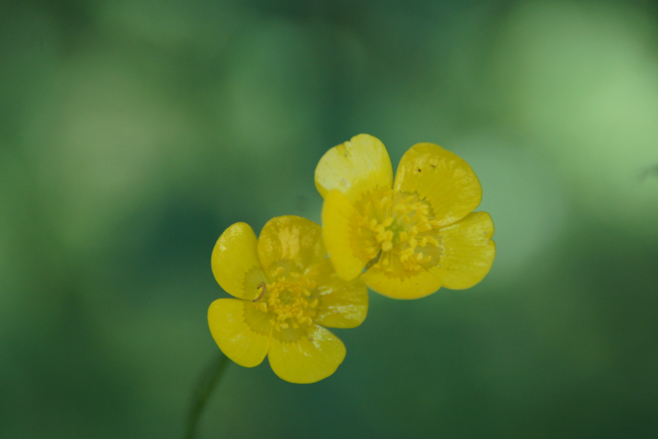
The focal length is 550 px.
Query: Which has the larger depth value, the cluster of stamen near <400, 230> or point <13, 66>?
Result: point <13, 66>
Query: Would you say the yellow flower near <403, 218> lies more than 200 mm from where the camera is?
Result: nope
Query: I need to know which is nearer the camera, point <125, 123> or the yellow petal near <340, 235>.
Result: the yellow petal near <340, 235>
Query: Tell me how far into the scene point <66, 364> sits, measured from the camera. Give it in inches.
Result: 3.2 in
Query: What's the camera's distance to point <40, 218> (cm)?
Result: 8.7 cm
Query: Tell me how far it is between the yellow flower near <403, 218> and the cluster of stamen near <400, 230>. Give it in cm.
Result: 0.2 cm
